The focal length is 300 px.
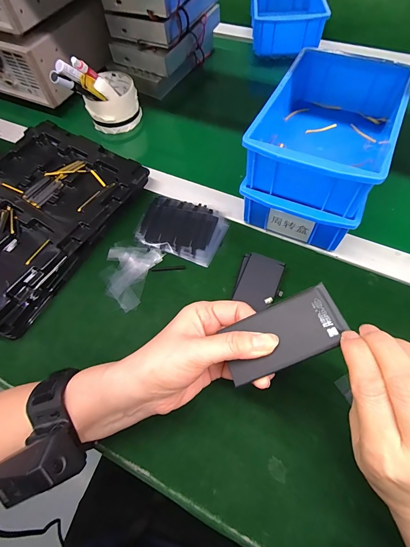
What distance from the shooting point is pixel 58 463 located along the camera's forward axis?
194 millimetres

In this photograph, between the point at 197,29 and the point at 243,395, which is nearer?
the point at 243,395

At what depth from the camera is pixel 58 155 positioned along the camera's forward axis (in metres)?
0.428

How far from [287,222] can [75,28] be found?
1.666ft

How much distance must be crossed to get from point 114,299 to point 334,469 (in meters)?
0.277

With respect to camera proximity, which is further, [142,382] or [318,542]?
[318,542]

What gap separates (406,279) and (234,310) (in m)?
0.238

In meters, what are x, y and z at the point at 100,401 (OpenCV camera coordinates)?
(-0.079, 0.096, 0.223)

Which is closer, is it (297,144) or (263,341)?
(263,341)

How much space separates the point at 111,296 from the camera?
0.349 m

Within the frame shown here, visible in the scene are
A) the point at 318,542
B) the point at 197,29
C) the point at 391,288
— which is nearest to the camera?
the point at 318,542

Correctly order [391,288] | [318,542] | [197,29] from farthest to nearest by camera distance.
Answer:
[197,29], [391,288], [318,542]

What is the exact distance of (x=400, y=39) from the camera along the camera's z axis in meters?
0.613

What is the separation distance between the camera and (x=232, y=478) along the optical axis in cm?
26.1

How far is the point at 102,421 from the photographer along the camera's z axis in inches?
9.29

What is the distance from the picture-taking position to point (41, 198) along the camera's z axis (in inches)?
15.51

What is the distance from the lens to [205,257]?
1.217ft

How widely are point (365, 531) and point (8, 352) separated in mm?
376

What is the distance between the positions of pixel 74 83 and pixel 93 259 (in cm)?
25.5

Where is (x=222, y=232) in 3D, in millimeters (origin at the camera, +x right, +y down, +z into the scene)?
(22, -54, 388)

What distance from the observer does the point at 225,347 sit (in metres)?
0.206

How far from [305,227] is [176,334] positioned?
211mm

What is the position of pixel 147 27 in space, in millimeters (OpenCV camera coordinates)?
(-118, -504, 609)
